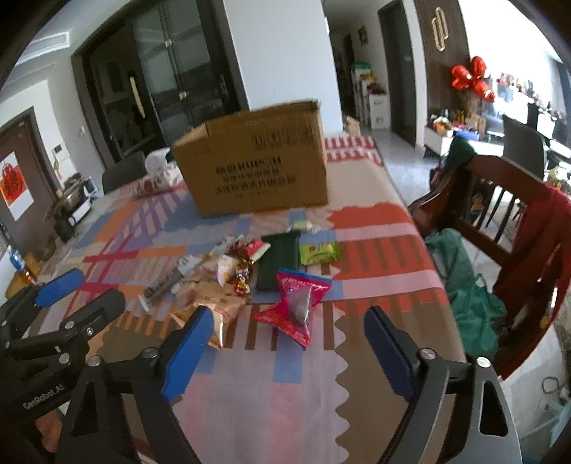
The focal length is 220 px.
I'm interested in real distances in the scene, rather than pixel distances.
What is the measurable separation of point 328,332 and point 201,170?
28.9cm

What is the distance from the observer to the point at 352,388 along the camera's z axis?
0.492 feet

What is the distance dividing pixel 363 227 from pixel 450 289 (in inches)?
9.51

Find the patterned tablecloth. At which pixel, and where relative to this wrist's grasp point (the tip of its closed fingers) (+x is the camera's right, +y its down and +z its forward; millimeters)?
[375, 250], offset (104, -31, 126)

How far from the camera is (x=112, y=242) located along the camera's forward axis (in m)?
0.42

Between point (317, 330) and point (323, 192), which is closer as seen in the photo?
point (317, 330)

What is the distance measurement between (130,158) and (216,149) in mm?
968

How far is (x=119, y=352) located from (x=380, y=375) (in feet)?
1.01

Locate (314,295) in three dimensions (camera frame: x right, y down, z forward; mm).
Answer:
(25, 48, 207)

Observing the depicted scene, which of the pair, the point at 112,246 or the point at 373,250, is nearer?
the point at 373,250

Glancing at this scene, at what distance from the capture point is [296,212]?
1.127 ft

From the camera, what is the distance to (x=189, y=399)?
15.8 centimetres

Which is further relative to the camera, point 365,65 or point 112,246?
point 365,65

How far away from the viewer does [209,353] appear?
0.640 feet

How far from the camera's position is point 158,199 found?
0.53 m

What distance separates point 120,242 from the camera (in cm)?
40.7

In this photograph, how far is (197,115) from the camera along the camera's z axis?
4.474ft

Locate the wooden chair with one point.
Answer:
[485,242]

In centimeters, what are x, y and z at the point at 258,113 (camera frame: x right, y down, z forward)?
(-5.9, -25.5, 36.7)
